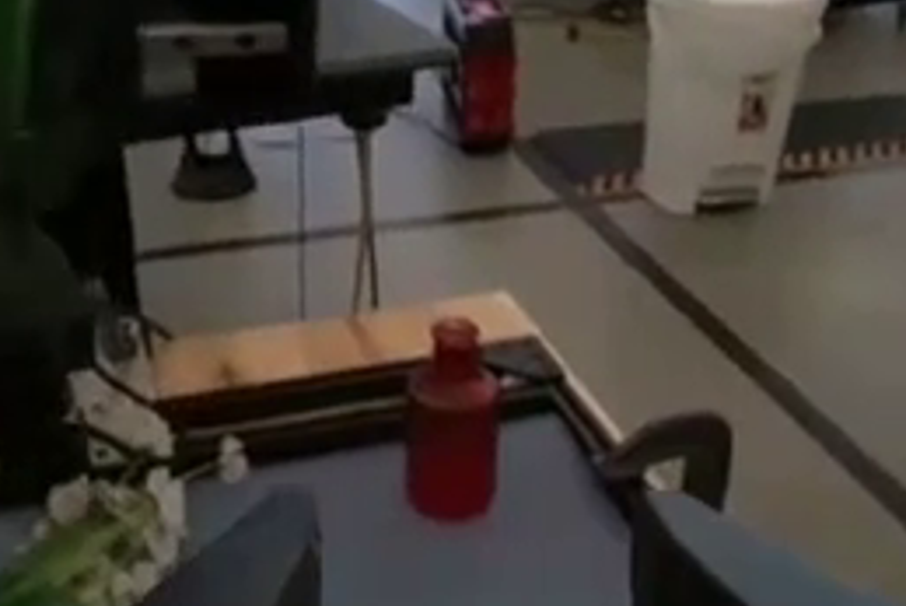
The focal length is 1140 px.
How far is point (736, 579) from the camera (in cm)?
8.5
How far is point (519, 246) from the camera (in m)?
3.01
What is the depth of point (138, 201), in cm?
318.0
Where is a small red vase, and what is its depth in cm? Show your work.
Pixel: (453, 422)
Endpoints: (453, 320), (453, 520)
Span in the image = 520 - 320 = 200 px
Physical span ~ 12.9 cm
Depth = focal length * physical span / span in the image = 1140 * 12.9 / 200 = 73.5 cm
